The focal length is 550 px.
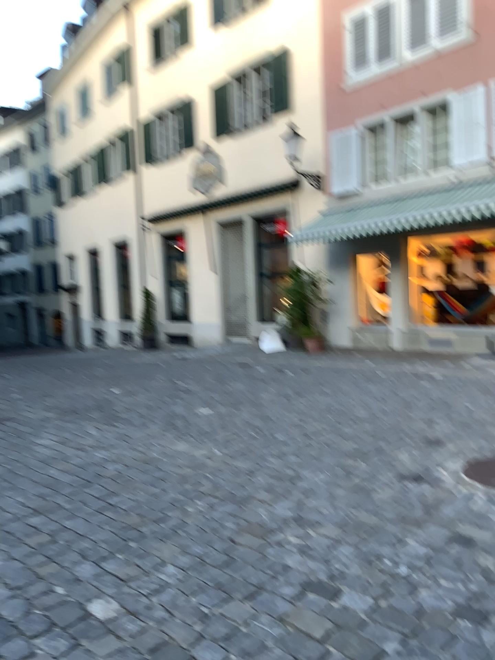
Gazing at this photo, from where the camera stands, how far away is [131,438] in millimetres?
4879

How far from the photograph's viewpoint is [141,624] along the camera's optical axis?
2139mm

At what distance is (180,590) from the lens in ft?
7.75

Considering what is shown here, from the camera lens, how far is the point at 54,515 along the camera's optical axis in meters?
3.18

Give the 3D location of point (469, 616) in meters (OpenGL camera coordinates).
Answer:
(0.88, -1.16, -2.16)

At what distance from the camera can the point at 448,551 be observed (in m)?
2.70

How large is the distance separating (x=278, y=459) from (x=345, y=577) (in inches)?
70.7

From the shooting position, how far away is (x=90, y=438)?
4.89 metres

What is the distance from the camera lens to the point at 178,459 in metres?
4.27

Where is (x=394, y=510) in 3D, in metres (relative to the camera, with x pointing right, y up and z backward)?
(0.87, -1.10, -3.20)

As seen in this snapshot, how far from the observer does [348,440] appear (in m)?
4.62

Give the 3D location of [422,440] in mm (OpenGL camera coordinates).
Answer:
(1453, -972, -4512)

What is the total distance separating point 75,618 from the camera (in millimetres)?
2178

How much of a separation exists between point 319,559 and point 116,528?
1.12 metres

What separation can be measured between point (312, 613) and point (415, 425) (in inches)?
120
